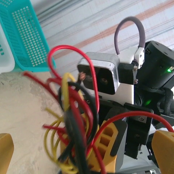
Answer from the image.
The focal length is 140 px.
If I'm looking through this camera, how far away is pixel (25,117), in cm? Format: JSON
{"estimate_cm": 47}
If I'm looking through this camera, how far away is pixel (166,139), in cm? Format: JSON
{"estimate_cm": 8}
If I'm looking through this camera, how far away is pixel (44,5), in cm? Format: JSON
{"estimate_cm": 80}
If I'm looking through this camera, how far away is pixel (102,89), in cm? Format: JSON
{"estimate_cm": 16}
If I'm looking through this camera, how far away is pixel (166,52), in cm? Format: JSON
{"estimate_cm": 20}
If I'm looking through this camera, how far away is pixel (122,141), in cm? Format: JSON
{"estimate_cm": 14}
